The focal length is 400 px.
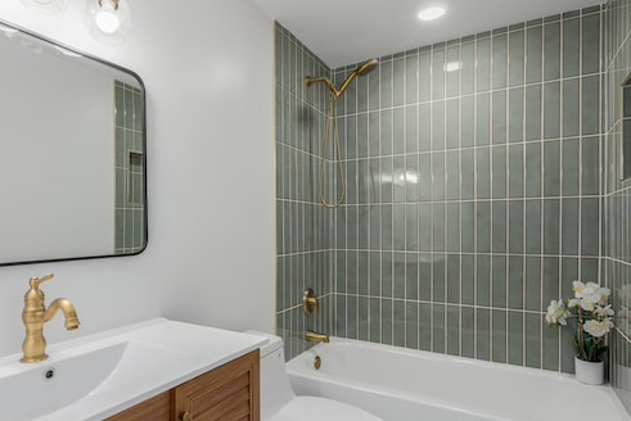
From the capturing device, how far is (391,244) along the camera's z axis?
9.02ft

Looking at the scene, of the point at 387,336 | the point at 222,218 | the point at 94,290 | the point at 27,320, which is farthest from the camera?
the point at 387,336

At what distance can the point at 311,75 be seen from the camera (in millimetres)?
2747

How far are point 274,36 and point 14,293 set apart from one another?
187 cm

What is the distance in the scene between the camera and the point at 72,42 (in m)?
1.22

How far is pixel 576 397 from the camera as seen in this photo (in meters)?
2.15

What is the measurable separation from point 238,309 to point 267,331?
0.31m

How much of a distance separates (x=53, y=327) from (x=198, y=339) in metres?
0.42

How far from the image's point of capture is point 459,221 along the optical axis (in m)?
2.57

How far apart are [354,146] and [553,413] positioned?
1940mm

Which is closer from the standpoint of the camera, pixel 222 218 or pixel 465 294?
pixel 222 218

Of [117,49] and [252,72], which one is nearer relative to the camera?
[117,49]

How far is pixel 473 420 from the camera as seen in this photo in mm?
1765

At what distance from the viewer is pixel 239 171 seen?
197 cm

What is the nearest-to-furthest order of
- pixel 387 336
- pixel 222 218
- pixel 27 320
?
pixel 27 320, pixel 222 218, pixel 387 336

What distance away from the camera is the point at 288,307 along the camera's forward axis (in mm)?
2324

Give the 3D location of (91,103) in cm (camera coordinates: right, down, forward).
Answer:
(-72, -34, 126)

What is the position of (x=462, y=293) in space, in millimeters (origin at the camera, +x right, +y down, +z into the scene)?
(891, 515, 2555)

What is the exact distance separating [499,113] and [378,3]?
0.95 metres

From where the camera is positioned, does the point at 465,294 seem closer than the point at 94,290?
No

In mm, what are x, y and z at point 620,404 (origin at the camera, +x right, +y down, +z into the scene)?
(1370, 886, 1919)

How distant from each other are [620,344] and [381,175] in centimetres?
153

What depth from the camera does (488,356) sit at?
247cm
